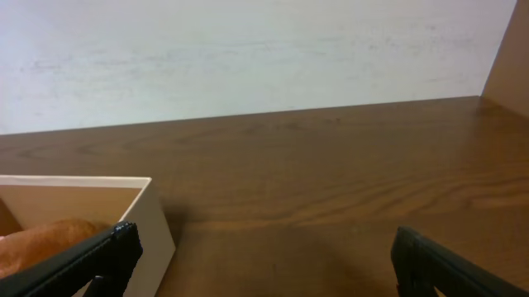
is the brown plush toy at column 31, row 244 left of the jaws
yes
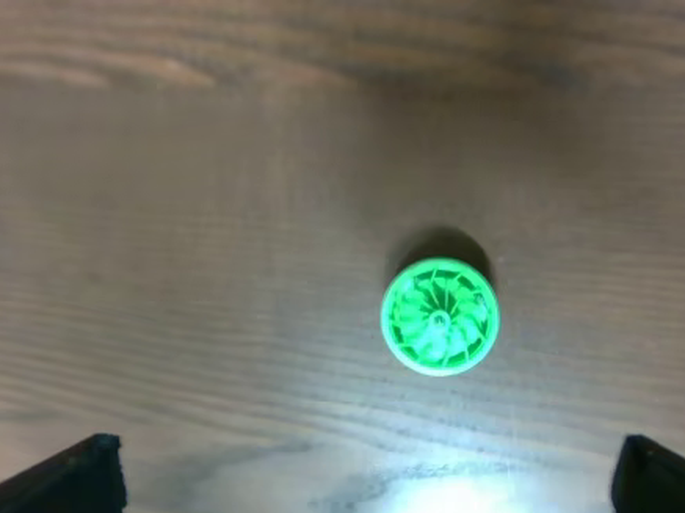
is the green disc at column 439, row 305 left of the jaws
no
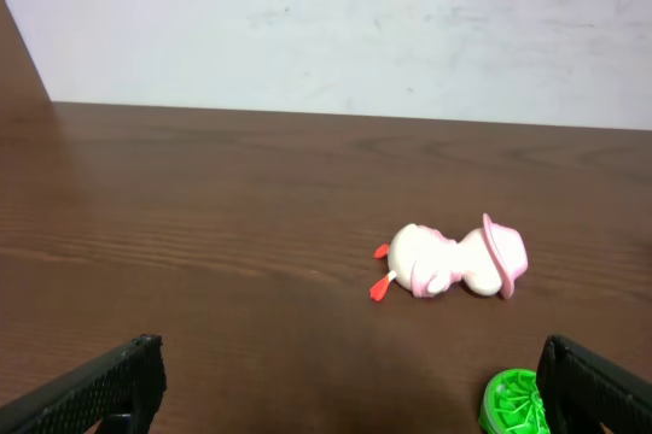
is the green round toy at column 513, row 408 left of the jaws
no
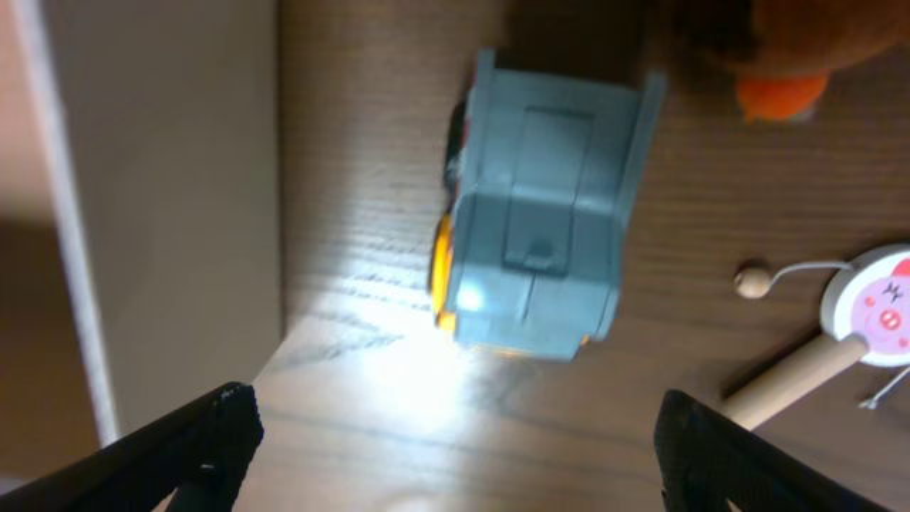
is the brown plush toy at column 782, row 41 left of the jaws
no
